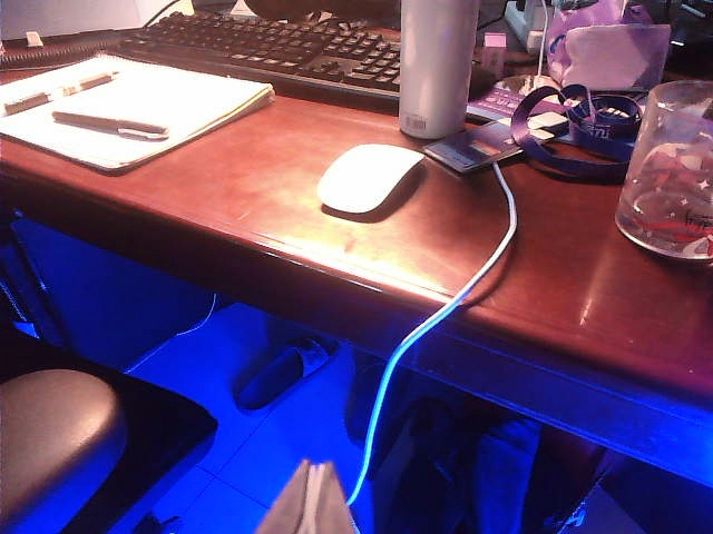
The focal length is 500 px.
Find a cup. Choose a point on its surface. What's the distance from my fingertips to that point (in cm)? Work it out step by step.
Where the fingertips would meet: pixel (316, 470), depth: about 9.5 cm
Cup: pixel (671, 167), depth: about 29.8 cm
Ahead = object depth - fingertip depth = 29.8 - 9.5 = 20.3 cm
Right of the fingertips: about 18.8 cm
Down from the fingertips: about -9.7 cm
Straight-line distance = sqrt(ahead^2 + right^2 + down^2) = sqrt(20.3^2 + 18.8^2 + (-9.7)^2) = 29.3 cm
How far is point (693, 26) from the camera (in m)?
0.68
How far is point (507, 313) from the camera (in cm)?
28.7
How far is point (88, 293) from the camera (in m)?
1.09
